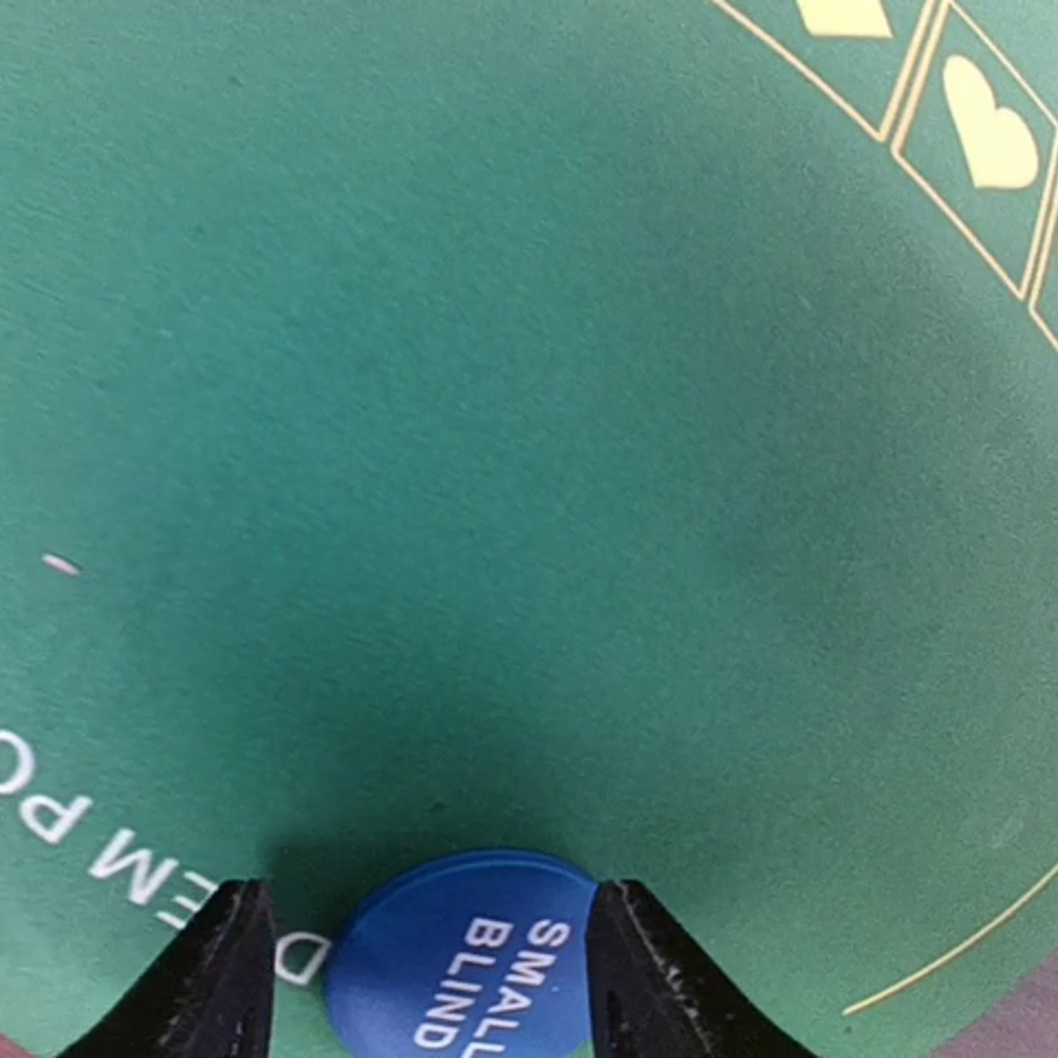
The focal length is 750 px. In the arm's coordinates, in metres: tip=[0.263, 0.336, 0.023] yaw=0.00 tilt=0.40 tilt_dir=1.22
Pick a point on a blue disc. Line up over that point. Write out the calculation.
Blue disc: pixel (459, 964)
Going straight down, the gripper lands at: (426, 908)
Gap right in the image ≈ 0.005 m
Gap up in the image ≈ -0.010 m
Image right, in the arm's axes = (cos(yaw), sin(yaw)) = (cos(0.00), sin(0.00)) = (1.000, 0.000)
Image up, in the arm's axes = (-sin(yaw), cos(yaw)) = (0.000, 1.000)
Move = gap right * image right + gap up * image up = 0.005 * (1.000, 0.000) + (-0.010) * (0.000, 1.000) = (0.005, -0.010) m
Goal = tip + move = (0.263, 0.336) + (0.005, -0.010) = (0.268, 0.326) m
Distance to move = sqrt(0.005^2 + (-0.010)^2) = 0.011 m
Lined up to begin with (within 0.02 m)? 0.011 < 0.02, so yes
